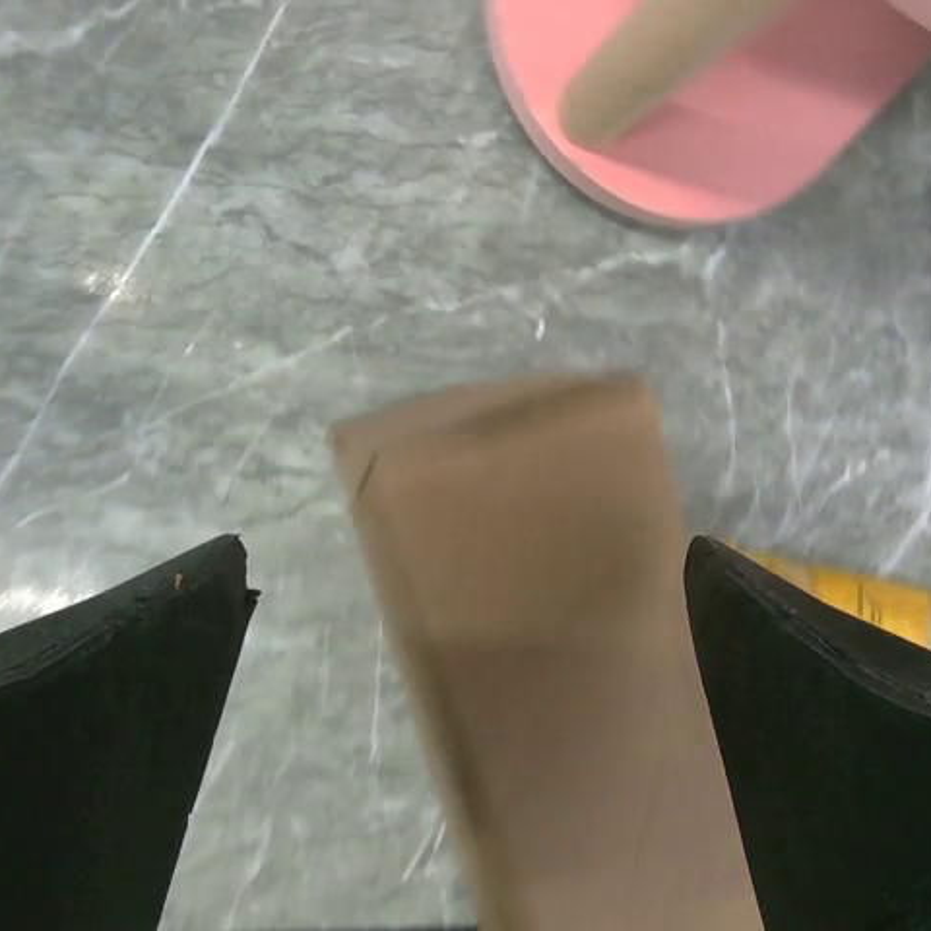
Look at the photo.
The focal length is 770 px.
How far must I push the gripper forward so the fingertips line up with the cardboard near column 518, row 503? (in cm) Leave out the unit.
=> 0.6
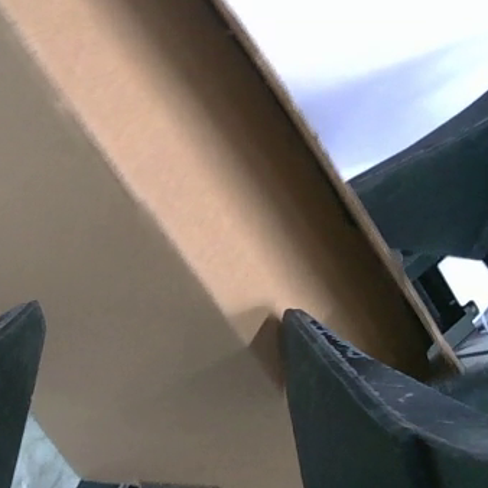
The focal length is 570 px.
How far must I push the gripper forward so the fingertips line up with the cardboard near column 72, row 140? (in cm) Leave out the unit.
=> 2.9
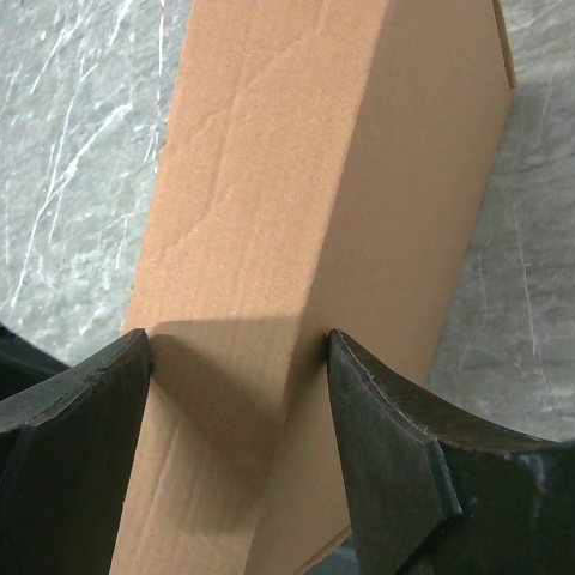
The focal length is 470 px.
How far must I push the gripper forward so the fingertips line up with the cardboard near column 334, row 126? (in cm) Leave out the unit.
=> 3.6
